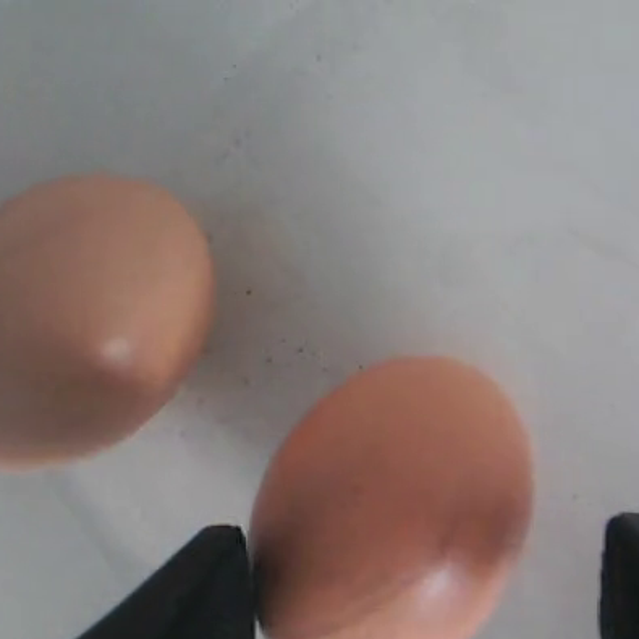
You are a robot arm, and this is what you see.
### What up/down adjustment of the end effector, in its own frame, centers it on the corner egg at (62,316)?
up: 3.5cm

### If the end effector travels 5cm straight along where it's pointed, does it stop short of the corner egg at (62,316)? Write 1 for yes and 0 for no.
0

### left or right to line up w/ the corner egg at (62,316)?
left

